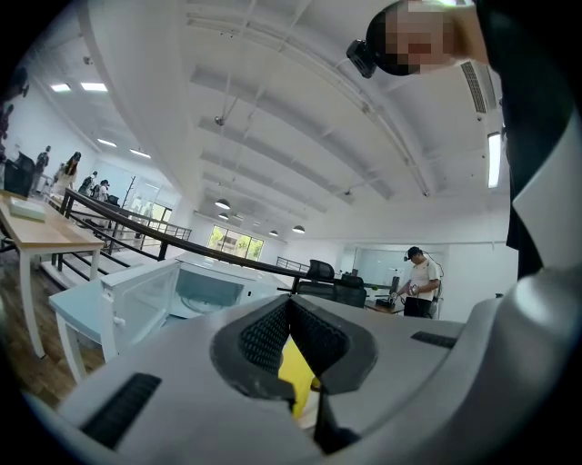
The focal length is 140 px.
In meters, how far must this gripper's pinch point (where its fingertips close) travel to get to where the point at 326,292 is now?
1.35

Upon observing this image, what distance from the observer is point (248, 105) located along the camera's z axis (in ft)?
7.08

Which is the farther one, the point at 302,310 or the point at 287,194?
the point at 287,194

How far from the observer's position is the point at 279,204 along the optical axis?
6136mm

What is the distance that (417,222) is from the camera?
312.2 centimetres

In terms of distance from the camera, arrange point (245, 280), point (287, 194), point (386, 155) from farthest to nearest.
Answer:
1. point (287, 194)
2. point (386, 155)
3. point (245, 280)

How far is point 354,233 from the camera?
4.74 meters

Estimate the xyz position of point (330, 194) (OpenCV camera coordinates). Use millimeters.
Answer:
(1405, -1250, 4638)

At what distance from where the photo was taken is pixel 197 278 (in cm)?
55.7

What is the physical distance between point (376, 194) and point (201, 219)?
6889 millimetres

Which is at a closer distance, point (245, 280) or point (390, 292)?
point (245, 280)

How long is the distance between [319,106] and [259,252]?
17.884 ft

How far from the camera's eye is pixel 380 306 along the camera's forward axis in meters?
1.80

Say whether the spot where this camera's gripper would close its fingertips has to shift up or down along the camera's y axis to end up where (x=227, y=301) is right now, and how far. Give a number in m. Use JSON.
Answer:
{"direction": "down", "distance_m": 0.312}

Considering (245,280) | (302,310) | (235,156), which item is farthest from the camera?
(235,156)

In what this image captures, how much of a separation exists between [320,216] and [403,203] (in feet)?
11.12

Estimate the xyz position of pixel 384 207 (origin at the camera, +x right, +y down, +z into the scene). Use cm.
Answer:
(314.2, -76.6, 406.5)

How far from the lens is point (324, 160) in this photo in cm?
329.8

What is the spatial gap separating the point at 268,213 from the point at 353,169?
4.43 meters

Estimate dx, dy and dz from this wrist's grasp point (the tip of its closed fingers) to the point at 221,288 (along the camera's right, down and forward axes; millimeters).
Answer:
(-340, 227, 483)

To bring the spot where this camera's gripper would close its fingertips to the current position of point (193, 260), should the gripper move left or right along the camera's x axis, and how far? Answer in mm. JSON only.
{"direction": "left", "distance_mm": 436}

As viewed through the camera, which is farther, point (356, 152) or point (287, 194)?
point (287, 194)

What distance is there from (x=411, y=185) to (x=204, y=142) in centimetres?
601.5

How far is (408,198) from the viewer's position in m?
3.38

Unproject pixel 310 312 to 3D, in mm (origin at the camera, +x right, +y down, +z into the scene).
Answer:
(13, 53, 79)

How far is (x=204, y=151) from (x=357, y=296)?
560.5 cm

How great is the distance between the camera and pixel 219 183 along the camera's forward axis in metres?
5.09
